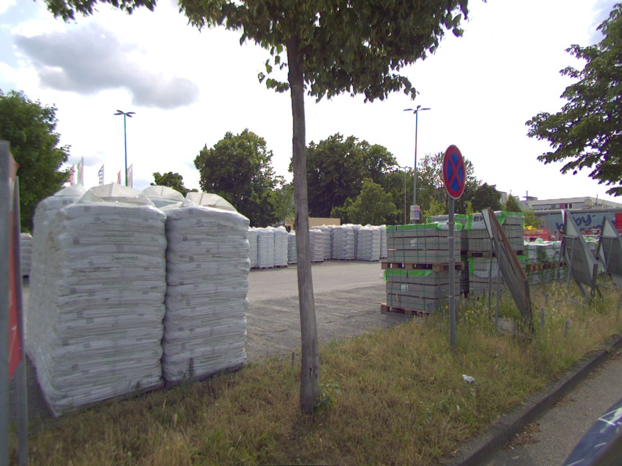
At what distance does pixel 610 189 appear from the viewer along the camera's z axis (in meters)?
17.2

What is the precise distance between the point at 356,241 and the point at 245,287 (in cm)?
1341

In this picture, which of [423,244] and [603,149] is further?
[603,149]

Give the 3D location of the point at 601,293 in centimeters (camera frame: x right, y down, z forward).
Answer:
(571, 115, 777)

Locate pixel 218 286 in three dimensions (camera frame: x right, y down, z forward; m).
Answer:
(-2.87, 1.61, 11.92)

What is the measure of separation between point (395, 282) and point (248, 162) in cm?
6287

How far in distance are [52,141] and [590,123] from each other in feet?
60.0

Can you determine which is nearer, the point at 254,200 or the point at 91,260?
the point at 91,260

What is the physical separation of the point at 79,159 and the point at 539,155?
55.0 metres

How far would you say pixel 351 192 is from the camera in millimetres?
77858

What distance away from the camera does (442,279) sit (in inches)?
253

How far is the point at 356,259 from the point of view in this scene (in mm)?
24126

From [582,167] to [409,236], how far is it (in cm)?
989

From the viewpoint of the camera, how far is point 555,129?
1233 cm

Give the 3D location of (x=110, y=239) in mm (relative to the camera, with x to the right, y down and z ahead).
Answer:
(-1615, 48, 3075)

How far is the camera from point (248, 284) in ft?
40.6

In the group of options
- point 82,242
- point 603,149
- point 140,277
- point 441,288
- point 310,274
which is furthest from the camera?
point 310,274

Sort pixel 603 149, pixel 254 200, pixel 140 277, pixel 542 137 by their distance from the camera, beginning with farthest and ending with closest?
pixel 254 200 → pixel 542 137 → pixel 603 149 → pixel 140 277

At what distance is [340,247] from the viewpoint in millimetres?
23968

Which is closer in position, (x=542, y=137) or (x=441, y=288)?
(x=441, y=288)

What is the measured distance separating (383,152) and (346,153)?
7327mm

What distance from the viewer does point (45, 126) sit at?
1464 cm

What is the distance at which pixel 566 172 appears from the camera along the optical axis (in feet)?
45.2
